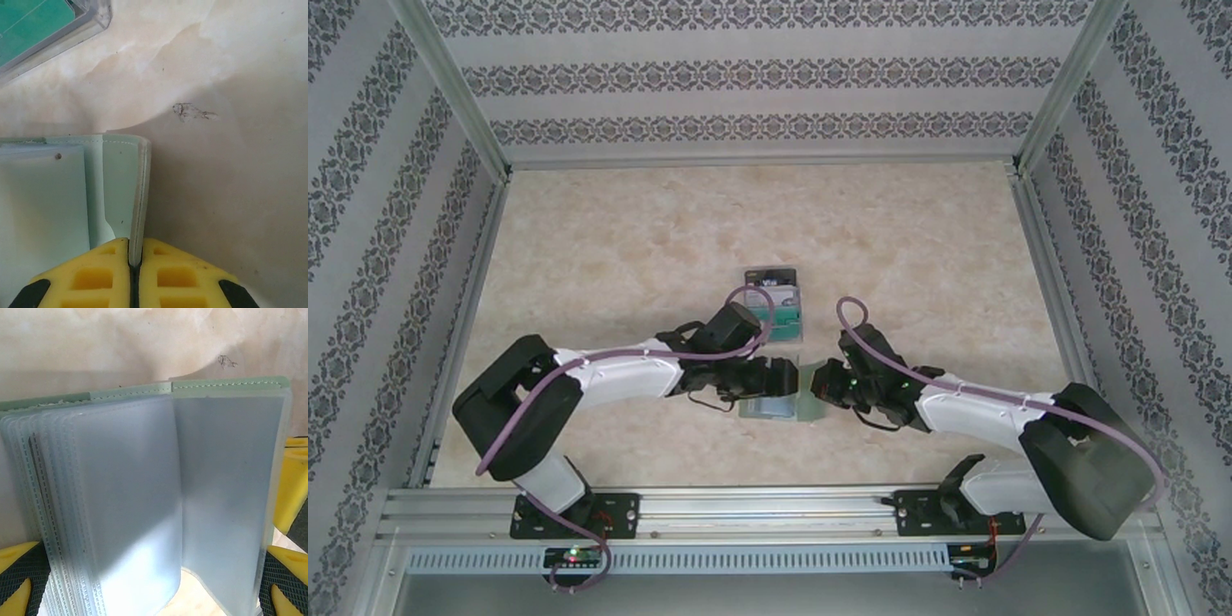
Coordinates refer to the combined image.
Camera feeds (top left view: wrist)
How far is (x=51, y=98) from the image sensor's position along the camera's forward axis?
0.14 m

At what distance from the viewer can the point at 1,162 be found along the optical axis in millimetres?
88

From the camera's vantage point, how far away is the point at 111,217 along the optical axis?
11.7cm

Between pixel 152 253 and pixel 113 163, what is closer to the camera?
pixel 152 253

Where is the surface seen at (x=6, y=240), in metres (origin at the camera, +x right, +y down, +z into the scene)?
(-0.056, 0.033, 0.090)

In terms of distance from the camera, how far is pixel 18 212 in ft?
0.30

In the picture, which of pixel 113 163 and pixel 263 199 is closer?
pixel 263 199

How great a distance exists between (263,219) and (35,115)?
0.430 ft

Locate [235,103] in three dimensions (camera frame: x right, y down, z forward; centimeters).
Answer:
(2.7, -1.7, 8.6)

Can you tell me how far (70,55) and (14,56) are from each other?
38 mm

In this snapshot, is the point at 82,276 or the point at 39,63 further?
the point at 39,63

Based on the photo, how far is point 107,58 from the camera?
4.40 inches

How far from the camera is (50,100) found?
0.14 meters

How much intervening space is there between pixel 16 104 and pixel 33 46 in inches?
1.78

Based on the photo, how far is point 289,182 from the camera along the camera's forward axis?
0.262 ft

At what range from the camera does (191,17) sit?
90 mm

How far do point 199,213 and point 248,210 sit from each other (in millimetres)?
18

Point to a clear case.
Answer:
[12,29]
